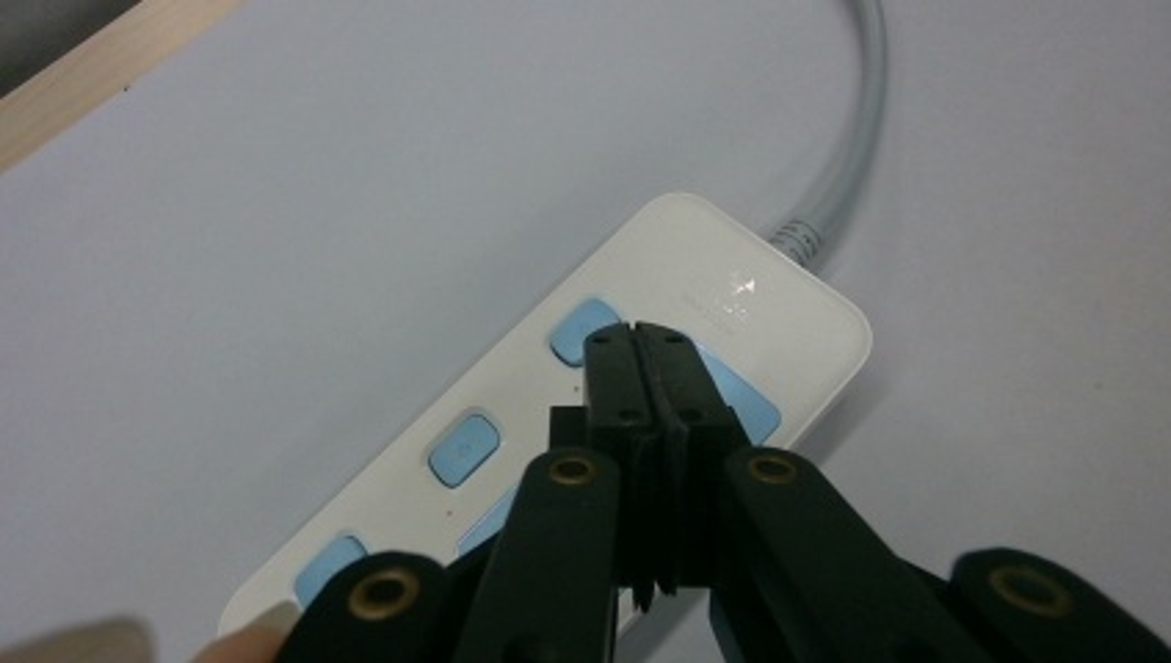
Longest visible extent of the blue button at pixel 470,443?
1.8 cm
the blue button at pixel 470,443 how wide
1.1 cm
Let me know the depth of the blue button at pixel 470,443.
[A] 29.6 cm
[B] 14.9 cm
[B] 14.9 cm
